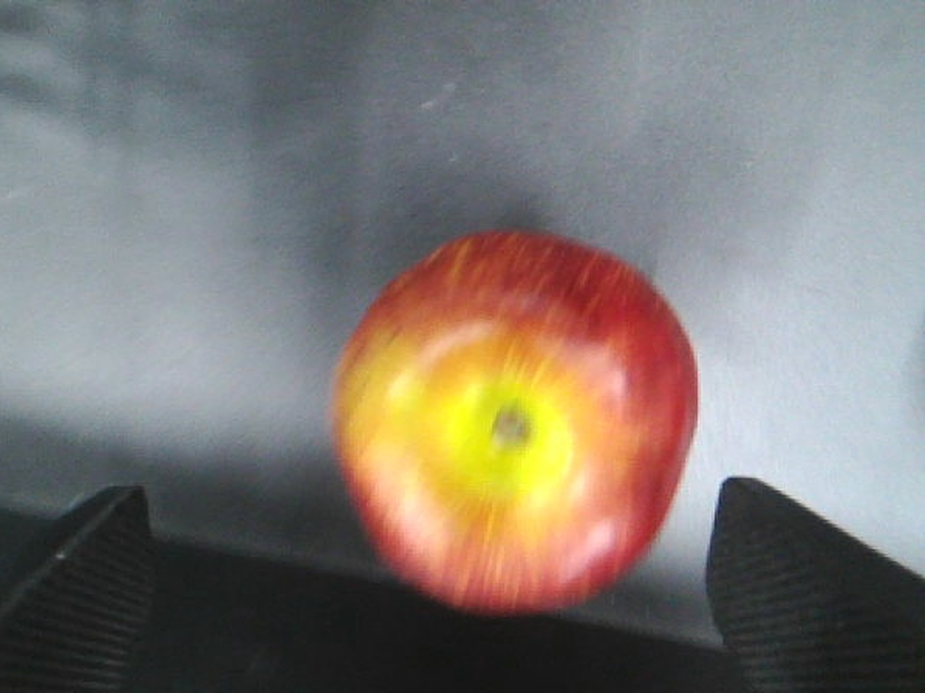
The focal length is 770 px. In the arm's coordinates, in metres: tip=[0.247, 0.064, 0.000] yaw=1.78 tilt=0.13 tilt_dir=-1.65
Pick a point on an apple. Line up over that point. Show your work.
Apple: at (515, 423)
Spot straight below the gripper: (443, 485)
Gap right in the image ~ 0.012 m
Gap up in the image ~ 0.013 m
Image right, in the arm's axes = (cos(yaw), sin(yaw)) = (cos(1.78), sin(1.78)) = (-0.208, 0.978)
Image up, in the arm's axes = (-sin(yaw), cos(yaw)) = (-0.978, -0.208)
Move = gap right * image right + gap up * image up = 0.012 * (-0.208, 0.978) + 0.013 * (-0.978, -0.208) = (-0.015, 0.009) m
New position = tip + move = (0.247, 0.064) + (-0.015, 0.009) = (0.232, 0.073) m
Distance to move = sqrt((-0.015)**2 + 0.009**2) = 0.017 m
Already lined up (within 0.02 m)? 0.017 < 0.02, so yes
